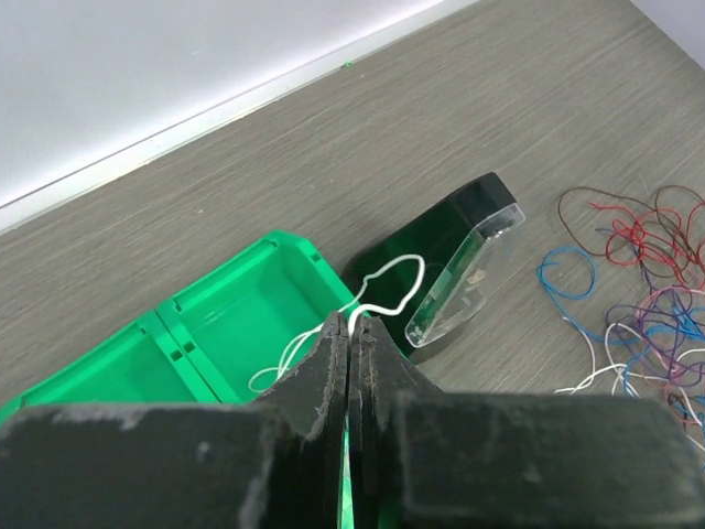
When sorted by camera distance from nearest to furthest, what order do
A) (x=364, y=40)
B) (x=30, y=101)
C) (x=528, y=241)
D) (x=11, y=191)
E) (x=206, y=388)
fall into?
(x=206, y=388)
(x=30, y=101)
(x=11, y=191)
(x=528, y=241)
(x=364, y=40)

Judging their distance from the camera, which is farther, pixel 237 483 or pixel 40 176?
pixel 40 176

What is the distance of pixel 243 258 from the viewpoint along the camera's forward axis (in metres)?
0.41

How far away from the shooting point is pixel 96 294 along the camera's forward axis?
41.1cm

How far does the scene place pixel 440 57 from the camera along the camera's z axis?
57.3 centimetres

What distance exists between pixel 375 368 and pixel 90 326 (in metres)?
0.38

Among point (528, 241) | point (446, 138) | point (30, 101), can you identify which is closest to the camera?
point (30, 101)

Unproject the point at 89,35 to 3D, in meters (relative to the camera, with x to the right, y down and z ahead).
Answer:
(-0.199, -0.173, 0.363)

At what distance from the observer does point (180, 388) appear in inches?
15.39

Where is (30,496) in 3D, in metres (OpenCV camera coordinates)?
(-0.020, 0.015, 0.030)

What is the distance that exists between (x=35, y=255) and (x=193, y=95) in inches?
8.14

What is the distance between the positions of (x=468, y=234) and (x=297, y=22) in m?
0.34

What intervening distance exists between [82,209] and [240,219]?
0.14m

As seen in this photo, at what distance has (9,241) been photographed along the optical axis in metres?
0.42

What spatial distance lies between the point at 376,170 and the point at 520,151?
17.5 cm

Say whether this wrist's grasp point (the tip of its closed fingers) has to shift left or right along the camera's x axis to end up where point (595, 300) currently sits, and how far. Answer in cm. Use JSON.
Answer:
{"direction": "right", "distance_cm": 25.1}

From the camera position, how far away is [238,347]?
1.344 feet

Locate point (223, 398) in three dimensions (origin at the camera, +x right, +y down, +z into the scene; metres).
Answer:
(-0.087, 0.090, 0.322)

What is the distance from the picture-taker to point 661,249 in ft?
1.70

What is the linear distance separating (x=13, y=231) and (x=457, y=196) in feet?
1.27

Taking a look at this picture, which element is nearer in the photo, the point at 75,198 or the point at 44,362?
the point at 44,362

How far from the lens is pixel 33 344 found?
0.39 metres

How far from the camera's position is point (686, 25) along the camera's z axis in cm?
66.5

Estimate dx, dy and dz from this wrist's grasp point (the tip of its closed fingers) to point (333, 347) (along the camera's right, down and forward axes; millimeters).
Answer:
(-5, 1, -37)

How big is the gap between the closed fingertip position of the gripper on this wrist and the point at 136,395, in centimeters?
30.5

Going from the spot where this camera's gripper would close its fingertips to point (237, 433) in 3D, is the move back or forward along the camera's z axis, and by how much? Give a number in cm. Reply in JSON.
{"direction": "back", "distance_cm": 11.4}

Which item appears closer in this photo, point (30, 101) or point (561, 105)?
point (30, 101)
